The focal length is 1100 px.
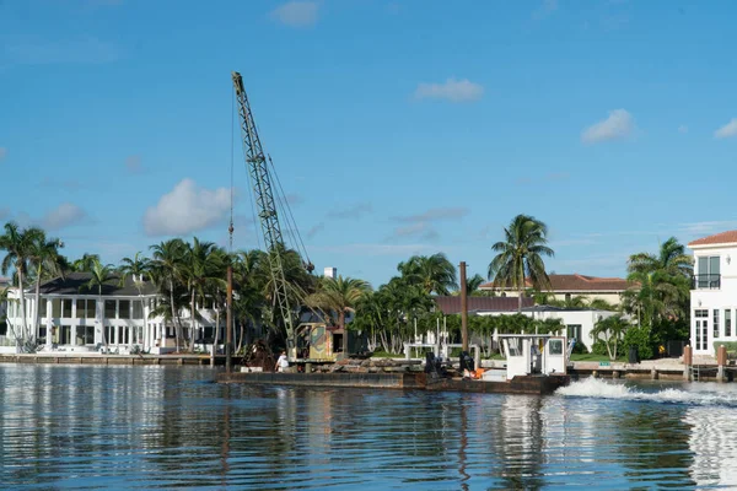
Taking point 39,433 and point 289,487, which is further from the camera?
point 39,433

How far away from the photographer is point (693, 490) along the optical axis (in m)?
20.3

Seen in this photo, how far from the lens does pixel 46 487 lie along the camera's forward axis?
2081 cm

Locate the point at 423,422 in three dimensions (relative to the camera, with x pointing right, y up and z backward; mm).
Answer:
(1729, -5614, -34719)

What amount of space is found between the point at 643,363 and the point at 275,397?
1101 inches

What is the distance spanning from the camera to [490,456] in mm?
25656

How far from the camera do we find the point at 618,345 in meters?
77.0

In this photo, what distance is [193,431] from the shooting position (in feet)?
106

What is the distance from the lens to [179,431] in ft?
106

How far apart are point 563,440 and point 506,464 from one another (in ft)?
17.4

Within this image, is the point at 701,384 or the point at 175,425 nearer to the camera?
the point at 175,425

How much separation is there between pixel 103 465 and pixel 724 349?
46149 millimetres

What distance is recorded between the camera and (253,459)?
25.1 metres

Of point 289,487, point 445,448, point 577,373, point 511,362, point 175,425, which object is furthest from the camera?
point 577,373

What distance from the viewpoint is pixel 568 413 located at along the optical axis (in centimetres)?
3788

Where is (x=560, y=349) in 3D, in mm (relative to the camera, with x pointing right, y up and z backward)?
(8838, -4772, -50469)

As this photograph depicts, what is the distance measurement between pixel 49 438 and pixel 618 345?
53.9 metres

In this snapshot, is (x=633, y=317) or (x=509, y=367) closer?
(x=509, y=367)

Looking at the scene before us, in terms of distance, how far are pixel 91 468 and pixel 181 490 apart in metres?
4.03

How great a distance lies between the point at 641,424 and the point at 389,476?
14.0 meters

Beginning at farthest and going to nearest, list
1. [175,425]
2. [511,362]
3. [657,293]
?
[657,293]
[511,362]
[175,425]

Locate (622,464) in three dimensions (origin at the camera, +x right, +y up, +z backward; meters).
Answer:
(5.52, -4.77, -23.89)

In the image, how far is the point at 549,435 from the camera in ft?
99.1
